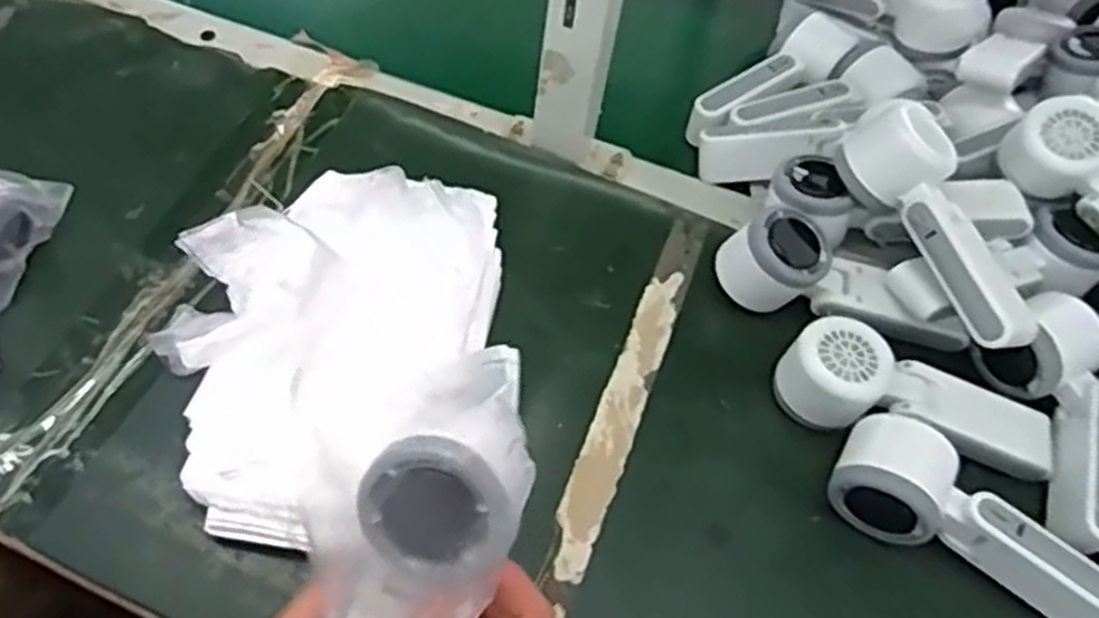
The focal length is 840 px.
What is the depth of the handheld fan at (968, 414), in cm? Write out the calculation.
Endpoints: (777, 362), (1051, 429)
Actual size ≈ 17.4 cm
Size in the image = √((1051 - 777)² + (429 - 362)²) = 282 px
Distance from the camera = focal length × actual size / size in the image = 840 × 17.4 / 282 = 51.8 cm
